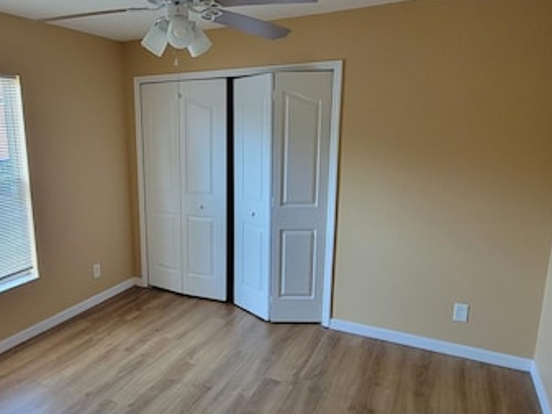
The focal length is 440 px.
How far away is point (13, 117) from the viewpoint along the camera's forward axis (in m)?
2.77

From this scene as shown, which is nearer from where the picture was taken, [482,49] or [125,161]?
[482,49]

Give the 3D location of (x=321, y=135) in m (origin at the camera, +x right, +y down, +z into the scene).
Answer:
(0.30, -0.51, 3.27)

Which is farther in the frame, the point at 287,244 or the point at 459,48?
the point at 287,244

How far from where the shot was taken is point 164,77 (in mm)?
3662

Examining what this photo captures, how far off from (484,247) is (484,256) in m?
0.05

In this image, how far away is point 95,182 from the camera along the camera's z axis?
3539mm

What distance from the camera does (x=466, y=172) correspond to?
300cm

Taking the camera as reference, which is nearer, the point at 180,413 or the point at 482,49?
the point at 180,413

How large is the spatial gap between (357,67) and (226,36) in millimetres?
1039

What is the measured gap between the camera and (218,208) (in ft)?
12.3

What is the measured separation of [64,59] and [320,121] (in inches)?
77.8

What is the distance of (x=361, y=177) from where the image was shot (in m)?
3.23

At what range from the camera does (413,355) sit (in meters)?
3.18

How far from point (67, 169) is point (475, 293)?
303 centimetres

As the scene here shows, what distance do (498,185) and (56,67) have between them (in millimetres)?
3092

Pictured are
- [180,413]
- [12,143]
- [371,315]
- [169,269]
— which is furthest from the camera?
[169,269]

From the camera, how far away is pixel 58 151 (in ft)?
10.2

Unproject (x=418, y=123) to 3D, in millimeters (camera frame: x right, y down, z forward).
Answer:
(877, -533, 3045)

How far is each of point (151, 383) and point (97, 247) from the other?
151 cm

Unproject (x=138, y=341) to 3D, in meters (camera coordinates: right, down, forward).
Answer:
(-1.03, 1.00, 3.10)

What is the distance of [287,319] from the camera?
355 centimetres

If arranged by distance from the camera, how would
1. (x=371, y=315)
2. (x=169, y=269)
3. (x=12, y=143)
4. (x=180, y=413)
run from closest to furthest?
(x=180, y=413) < (x=12, y=143) < (x=371, y=315) < (x=169, y=269)
